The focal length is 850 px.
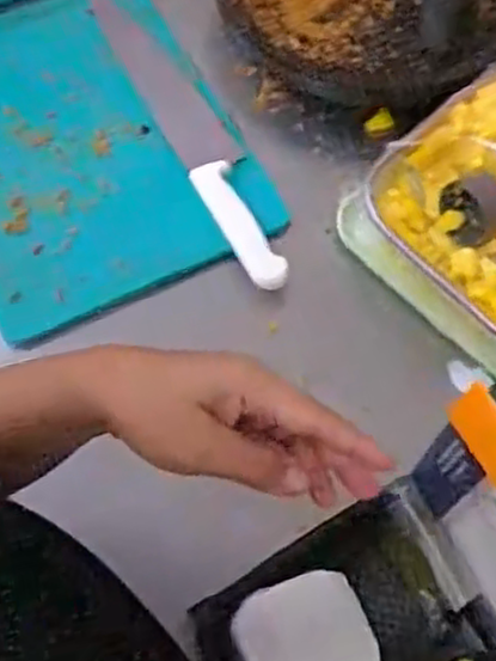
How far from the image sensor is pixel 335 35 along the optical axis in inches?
29.96

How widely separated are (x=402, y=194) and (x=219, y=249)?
16.2cm

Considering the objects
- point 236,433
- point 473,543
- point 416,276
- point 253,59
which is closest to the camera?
point 236,433

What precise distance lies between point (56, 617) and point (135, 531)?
0.297 meters

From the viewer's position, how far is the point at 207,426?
0.389 metres

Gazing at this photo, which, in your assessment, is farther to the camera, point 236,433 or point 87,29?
point 87,29

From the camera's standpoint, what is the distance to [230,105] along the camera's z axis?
30.38 inches

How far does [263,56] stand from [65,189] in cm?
21.9

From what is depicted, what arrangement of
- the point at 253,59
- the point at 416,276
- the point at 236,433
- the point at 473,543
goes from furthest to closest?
1. the point at 253,59
2. the point at 416,276
3. the point at 473,543
4. the point at 236,433

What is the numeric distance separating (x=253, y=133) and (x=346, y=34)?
0.126m

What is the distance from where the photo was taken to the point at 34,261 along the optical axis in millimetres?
683

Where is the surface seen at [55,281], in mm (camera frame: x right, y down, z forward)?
(-153, -40, 685)

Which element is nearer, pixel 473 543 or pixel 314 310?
pixel 473 543

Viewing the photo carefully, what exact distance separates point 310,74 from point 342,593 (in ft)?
1.451

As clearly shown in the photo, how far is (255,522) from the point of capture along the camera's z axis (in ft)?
2.178

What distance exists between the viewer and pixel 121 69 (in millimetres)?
772

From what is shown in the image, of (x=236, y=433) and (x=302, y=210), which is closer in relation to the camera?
(x=236, y=433)

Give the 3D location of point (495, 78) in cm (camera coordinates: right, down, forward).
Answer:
(21.0, -21.4, 70.2)

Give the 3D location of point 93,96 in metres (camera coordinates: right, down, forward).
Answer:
(-0.138, -0.211, 0.755)

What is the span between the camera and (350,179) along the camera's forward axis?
0.729 m

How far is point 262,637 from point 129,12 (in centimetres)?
56.6

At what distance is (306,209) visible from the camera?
729mm

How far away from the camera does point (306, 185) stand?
741mm
